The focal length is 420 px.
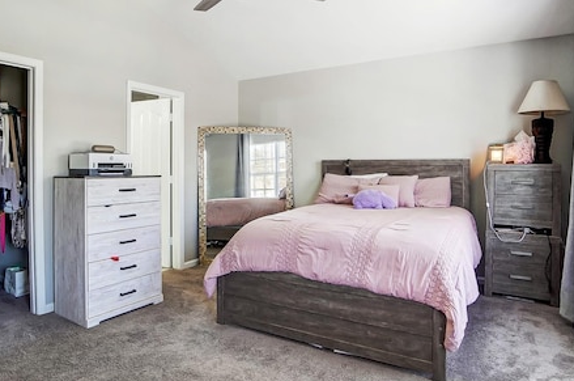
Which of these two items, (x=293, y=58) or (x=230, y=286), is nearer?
(x=230, y=286)

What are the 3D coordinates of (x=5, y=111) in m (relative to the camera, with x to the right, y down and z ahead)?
(-2.54, -0.71, 3.51)

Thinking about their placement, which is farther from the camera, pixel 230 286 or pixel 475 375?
pixel 230 286

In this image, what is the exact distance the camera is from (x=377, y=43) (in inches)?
171

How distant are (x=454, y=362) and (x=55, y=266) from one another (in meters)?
2.90

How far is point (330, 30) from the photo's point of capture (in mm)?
4225

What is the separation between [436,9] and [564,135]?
161 cm

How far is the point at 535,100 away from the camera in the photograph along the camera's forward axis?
3.76 m

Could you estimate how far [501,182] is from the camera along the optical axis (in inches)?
152

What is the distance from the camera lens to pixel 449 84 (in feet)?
14.3

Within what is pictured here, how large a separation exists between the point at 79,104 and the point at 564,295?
160 inches

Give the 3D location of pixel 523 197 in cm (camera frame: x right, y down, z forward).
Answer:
(201, 5, 379)

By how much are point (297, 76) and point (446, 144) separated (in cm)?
188

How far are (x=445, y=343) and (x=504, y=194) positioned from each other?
2022 mm

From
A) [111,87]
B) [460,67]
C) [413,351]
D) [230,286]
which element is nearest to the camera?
[413,351]

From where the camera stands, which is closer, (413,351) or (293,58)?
(413,351)

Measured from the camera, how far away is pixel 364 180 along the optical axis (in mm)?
4485

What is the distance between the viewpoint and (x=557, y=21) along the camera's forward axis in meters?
3.78

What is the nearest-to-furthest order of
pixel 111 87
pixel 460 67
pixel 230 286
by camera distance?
1. pixel 230 286
2. pixel 111 87
3. pixel 460 67

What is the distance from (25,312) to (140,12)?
2.88 metres

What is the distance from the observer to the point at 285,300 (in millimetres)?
2777

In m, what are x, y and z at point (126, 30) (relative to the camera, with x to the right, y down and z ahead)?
(-1.52, -1.51, 3.75)

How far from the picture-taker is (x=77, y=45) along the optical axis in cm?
333
